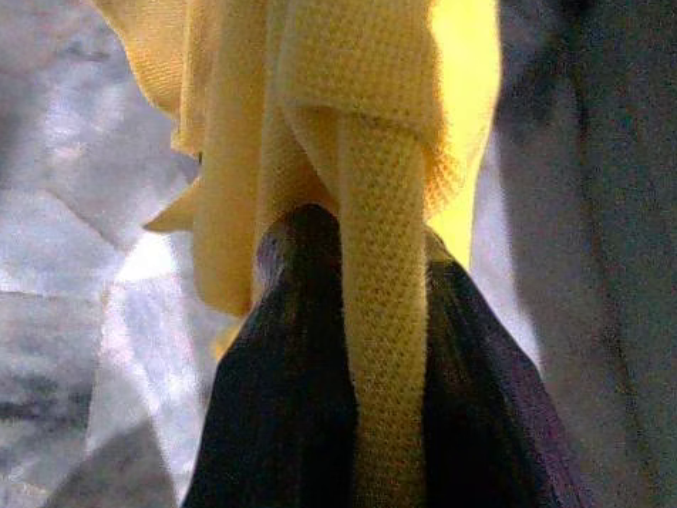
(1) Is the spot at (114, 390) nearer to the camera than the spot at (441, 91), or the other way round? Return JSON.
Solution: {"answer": "spot at (441, 91)"}
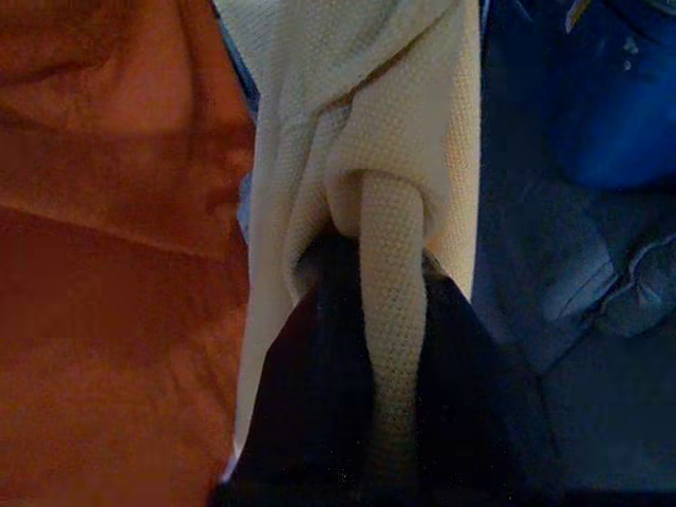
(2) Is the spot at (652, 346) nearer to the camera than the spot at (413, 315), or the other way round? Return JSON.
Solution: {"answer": "spot at (413, 315)"}
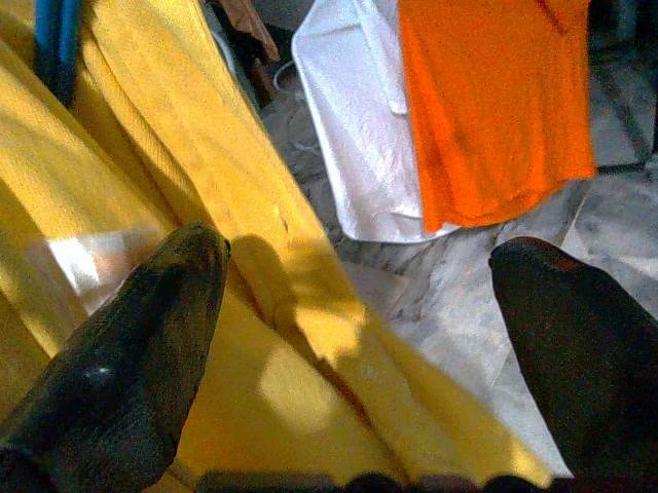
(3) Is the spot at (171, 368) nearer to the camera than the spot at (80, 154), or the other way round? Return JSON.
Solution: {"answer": "spot at (171, 368)"}
